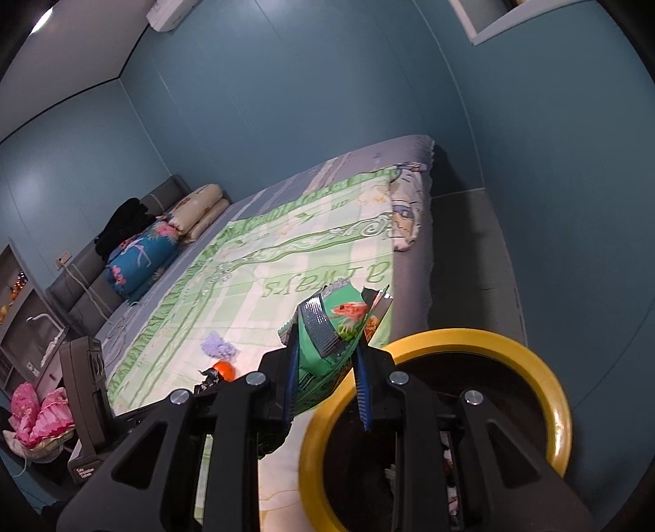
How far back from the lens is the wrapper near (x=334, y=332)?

roughly 9.3 cm

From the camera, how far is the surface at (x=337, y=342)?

roughly 9.2 cm

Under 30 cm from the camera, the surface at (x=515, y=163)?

no

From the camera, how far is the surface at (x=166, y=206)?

roughly 212.0 cm

